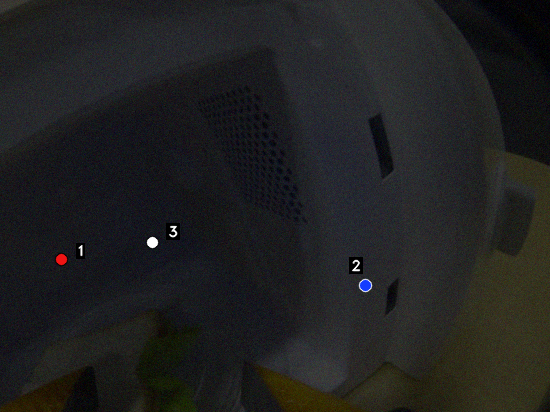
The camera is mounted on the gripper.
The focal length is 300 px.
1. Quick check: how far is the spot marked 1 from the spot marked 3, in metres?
I'd say 0.098 m.
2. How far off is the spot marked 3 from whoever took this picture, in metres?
Roughly 0.280 m from the viewpoint.
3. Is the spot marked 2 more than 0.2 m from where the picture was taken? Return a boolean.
False
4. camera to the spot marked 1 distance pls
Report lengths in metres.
Maybe 0.216 m.
